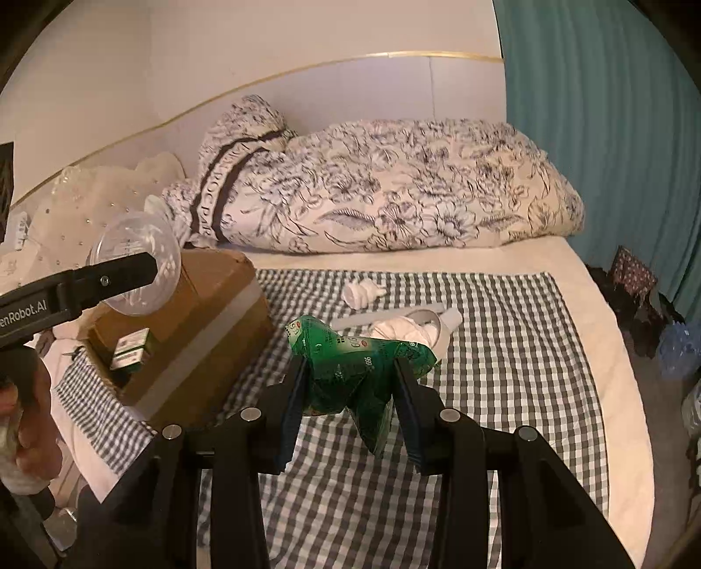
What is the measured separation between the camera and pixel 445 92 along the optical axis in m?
0.885

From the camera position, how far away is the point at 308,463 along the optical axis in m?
0.278

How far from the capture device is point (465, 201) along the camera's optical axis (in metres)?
0.544

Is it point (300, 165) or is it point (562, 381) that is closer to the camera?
point (562, 381)

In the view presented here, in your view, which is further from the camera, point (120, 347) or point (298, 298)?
point (298, 298)

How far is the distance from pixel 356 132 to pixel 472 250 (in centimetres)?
49.1

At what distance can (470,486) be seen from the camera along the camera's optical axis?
4.6 centimetres

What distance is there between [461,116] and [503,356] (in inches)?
43.15

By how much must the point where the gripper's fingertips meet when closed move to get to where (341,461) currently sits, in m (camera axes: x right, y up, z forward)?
(-0.012, -0.161, 0.146)

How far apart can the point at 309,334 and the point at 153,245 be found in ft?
0.357

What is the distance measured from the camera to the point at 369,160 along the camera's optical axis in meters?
0.675

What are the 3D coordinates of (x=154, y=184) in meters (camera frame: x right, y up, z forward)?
(-1.247, 0.699, 1.286)

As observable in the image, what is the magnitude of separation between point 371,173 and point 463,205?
0.231m

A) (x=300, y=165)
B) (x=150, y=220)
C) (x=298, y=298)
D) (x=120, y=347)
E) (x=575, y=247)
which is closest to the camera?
(x=150, y=220)

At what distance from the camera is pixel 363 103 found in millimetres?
1021

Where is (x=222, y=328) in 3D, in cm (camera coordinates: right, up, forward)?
(-17.4, -4.8, 34.0)

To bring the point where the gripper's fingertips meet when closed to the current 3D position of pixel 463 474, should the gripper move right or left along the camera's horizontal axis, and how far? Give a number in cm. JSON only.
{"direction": "right", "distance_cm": 2.6}

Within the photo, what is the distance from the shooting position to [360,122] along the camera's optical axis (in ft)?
2.426

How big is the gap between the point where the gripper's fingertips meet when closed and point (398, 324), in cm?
24.5

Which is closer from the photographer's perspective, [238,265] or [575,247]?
[238,265]

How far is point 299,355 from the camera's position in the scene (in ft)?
0.376

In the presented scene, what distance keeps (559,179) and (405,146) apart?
47.1cm

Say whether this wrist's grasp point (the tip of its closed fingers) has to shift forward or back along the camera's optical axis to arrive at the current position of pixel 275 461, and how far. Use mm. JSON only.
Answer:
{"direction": "back", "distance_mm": 68}

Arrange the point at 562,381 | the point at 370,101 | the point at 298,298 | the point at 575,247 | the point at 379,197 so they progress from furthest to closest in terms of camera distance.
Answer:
the point at 575,247, the point at 370,101, the point at 379,197, the point at 298,298, the point at 562,381

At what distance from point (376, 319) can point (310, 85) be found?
1.215 meters

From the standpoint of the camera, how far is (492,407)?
0.952ft

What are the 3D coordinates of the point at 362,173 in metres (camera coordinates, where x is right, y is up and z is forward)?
(0.031, 0.291, 0.608)
